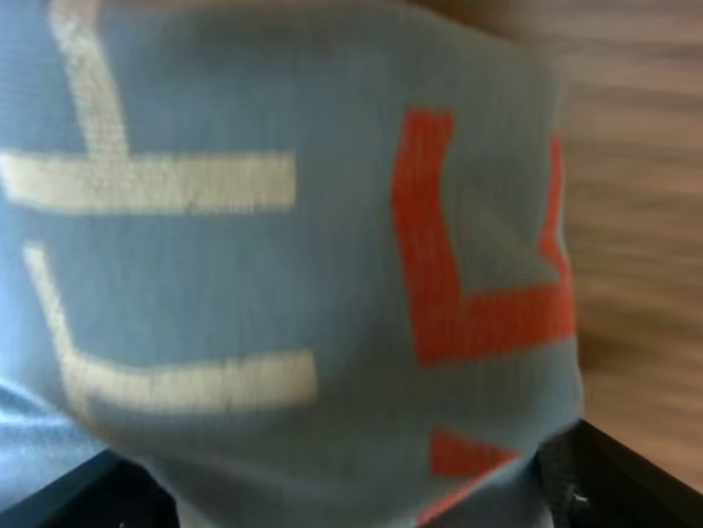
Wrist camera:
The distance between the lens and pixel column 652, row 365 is 102 mm.
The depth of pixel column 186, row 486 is 80 mm.
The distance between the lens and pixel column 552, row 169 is 84 mm.
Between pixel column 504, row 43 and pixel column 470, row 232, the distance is 32 mm.
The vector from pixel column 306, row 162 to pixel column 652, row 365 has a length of 86 mm.
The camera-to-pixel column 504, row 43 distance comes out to 79 mm.
